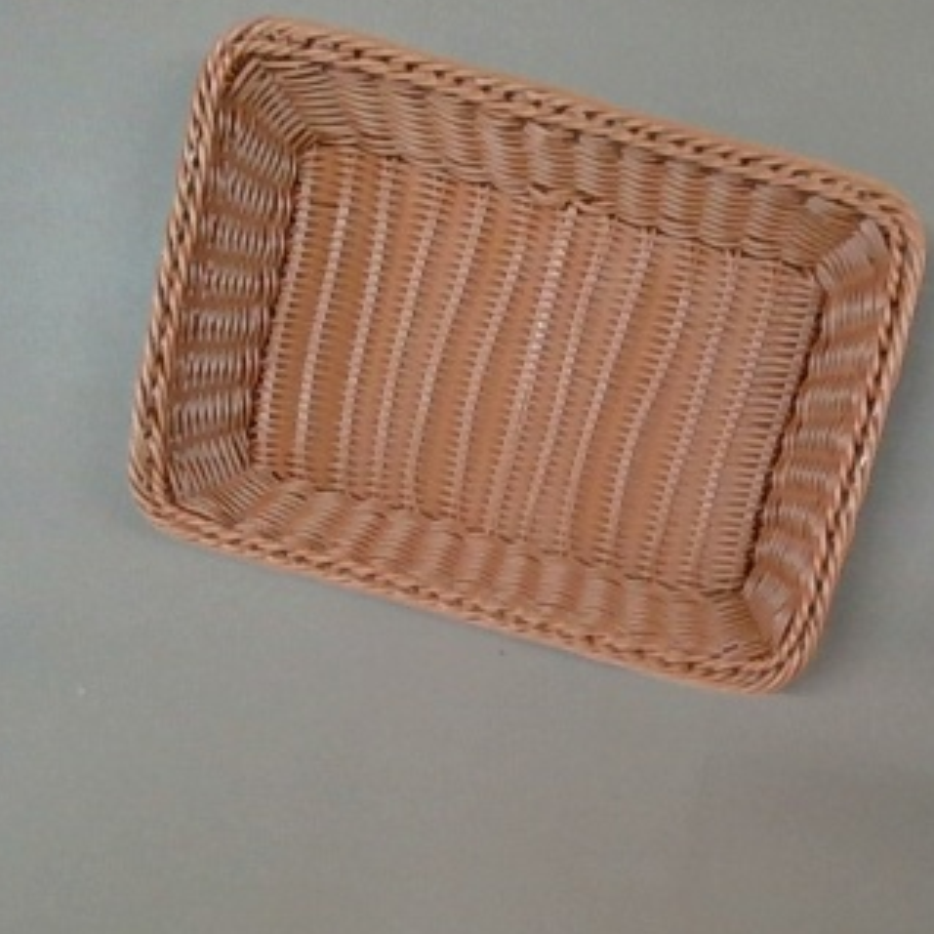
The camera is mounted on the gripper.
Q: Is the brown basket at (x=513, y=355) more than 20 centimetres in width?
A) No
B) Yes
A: B)
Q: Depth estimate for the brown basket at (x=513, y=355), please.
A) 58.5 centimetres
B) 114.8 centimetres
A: A)
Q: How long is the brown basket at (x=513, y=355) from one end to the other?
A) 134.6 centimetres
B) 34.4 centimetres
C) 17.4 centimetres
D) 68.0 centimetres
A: B)
